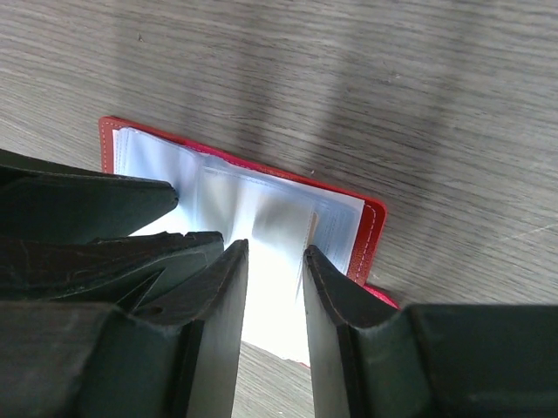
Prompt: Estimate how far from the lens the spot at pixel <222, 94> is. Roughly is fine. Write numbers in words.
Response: Fifteen centimetres

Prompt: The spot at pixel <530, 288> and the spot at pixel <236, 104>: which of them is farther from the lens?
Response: The spot at pixel <236, 104>

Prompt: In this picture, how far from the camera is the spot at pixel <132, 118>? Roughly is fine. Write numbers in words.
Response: Eighteen centimetres

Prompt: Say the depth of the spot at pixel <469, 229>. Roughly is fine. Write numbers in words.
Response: Twelve centimetres

